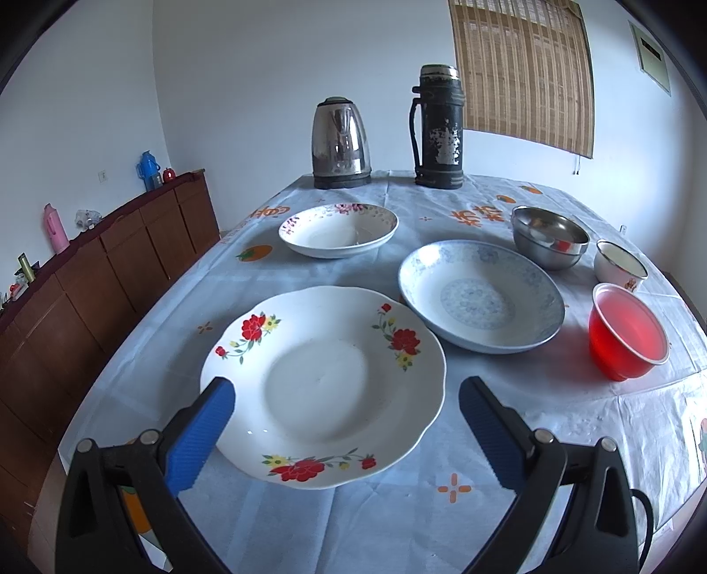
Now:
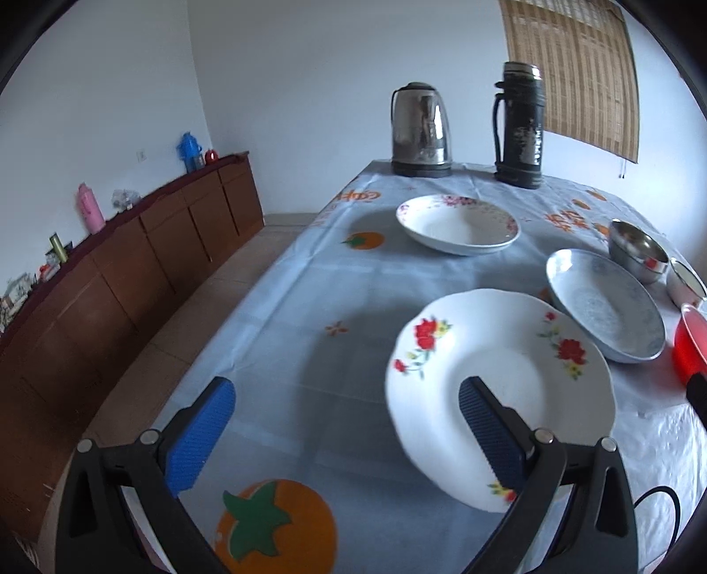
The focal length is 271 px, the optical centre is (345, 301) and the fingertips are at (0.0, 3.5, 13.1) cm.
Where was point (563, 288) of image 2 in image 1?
[432, 281]
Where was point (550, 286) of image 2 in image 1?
[400, 278]
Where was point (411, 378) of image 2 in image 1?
[230, 362]
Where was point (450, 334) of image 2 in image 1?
[278, 327]
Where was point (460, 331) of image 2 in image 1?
[289, 325]
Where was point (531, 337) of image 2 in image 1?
[365, 329]
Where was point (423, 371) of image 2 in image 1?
[243, 358]
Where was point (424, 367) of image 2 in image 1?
[245, 354]
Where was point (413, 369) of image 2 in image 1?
[234, 355]
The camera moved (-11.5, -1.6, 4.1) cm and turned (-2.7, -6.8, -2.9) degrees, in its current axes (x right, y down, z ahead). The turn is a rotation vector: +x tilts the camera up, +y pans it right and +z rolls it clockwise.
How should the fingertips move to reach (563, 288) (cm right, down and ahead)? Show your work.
In image 1: (432, 281)
Lens distortion: too large to triangulate
Depth ~ 22.9 cm
Right of the camera ~ 24.3 cm
Down from the camera ~ -1.5 cm
From the fingertips = (right, down, depth) - fingertips = (24.3, -1.5, 22.9) - (0.0, 3.5, 13.1) = (24.3, -5.0, 9.8) cm
Would closing now pinch that exact spot? no
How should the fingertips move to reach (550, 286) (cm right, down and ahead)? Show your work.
In image 1: (400, 278)
Lens distortion: too large to triangulate
Depth ~ 20.4 cm
Right of the camera ~ 19.7 cm
Down from the camera ~ -1.5 cm
From the fingertips = (right, down, depth) - fingertips = (19.7, -1.5, 20.4) - (0.0, 3.5, 13.1) = (19.7, -5.0, 7.3) cm
Would closing now pinch that exact spot? no
